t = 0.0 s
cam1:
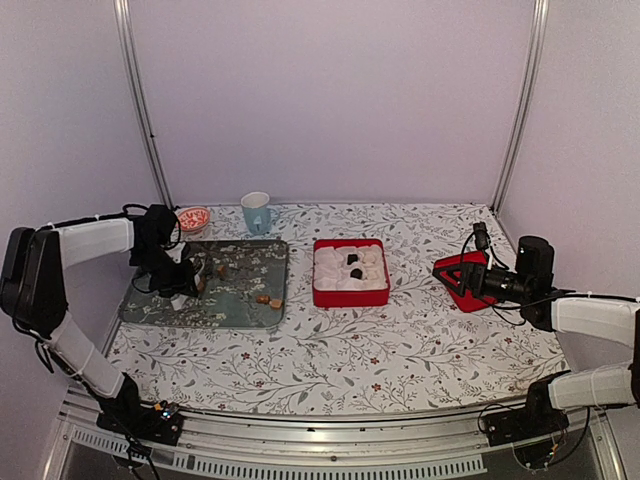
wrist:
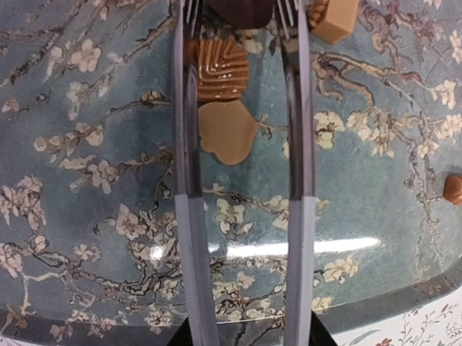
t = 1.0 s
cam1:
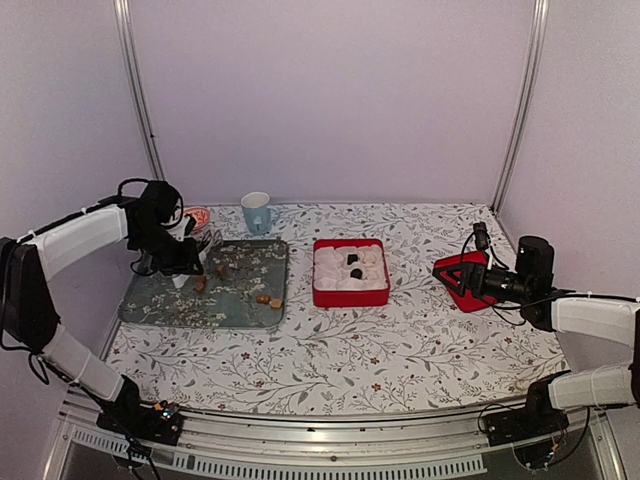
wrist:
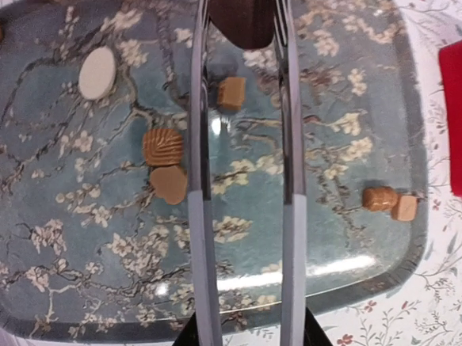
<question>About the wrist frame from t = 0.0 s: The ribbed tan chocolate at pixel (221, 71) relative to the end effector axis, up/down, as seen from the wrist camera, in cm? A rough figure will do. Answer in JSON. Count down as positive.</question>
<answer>{"down_cm": -8}</answer>
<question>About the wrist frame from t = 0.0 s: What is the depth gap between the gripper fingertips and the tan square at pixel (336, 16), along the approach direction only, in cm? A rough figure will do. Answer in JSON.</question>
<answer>{"estimate_cm": 6}</answer>
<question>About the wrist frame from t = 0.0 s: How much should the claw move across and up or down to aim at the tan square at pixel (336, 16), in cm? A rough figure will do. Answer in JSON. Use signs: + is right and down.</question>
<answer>{"right_cm": 4, "down_cm": -11}</answer>
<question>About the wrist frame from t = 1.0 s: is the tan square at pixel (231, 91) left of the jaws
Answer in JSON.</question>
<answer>{"estimate": true}</answer>
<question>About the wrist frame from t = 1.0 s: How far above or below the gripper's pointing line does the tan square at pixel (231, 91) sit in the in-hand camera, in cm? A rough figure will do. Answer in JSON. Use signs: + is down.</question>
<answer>{"down_cm": -7}</answer>
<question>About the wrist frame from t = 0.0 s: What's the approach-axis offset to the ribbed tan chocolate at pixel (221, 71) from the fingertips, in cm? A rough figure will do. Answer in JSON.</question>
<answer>{"estimate_cm": 5}</answer>
